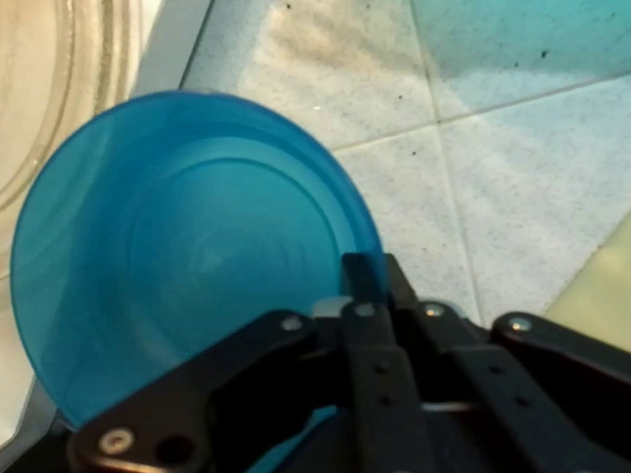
Q: Does point (543, 210) lie beyond 10 centimetres of the camera?
A: yes
Q: distance camera point (132, 349)
Give it in cm. Round it. Spell it out.
A: eighteen centimetres
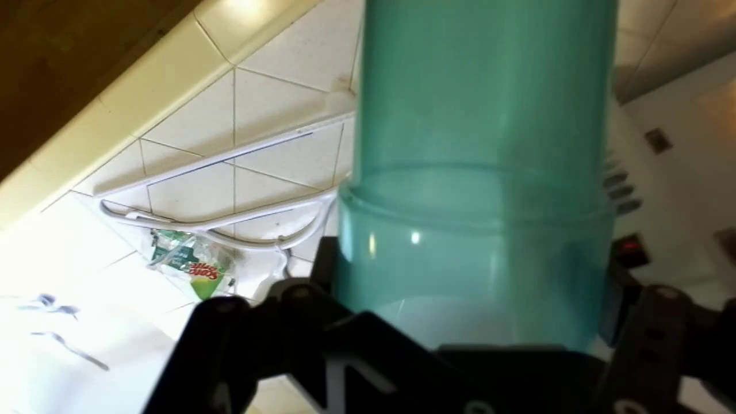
Q: Does point (15, 77) lie beyond 80 centimetres of the camera?
A: yes
Q: distance camera point (137, 235)
Give it in cm. Round it. Spell it out.
A: fifty-five centimetres
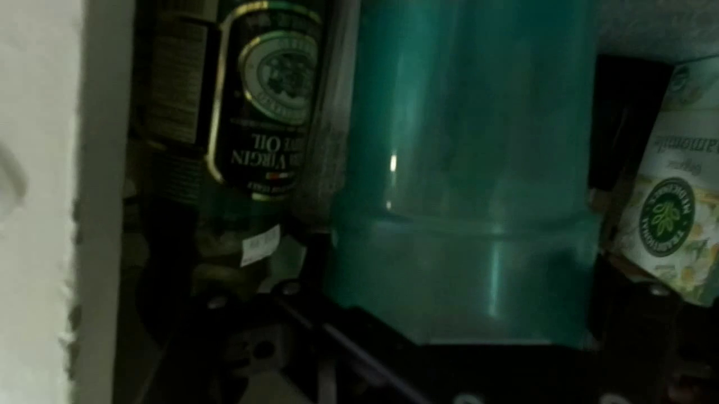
Q: Does point (13, 203) lie beyond 20 centimetres of the camera?
A: no
Q: distance camera point (105, 282)
Give it in cm. Round it. Spell it out.
A: twelve centimetres
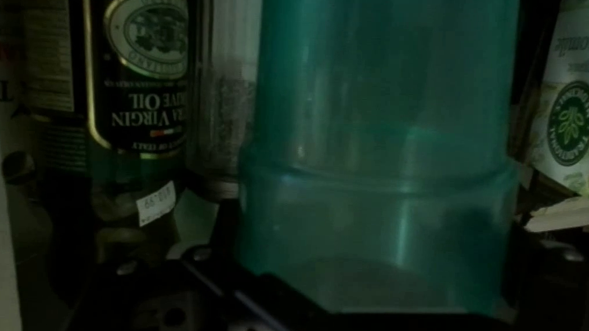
Q: Does point (575, 35) lie beyond 10 centimetres of the camera?
A: yes
Q: distance camera point (256, 261)
Give it in cm. Round it. Spell it out.
A: fourteen centimetres
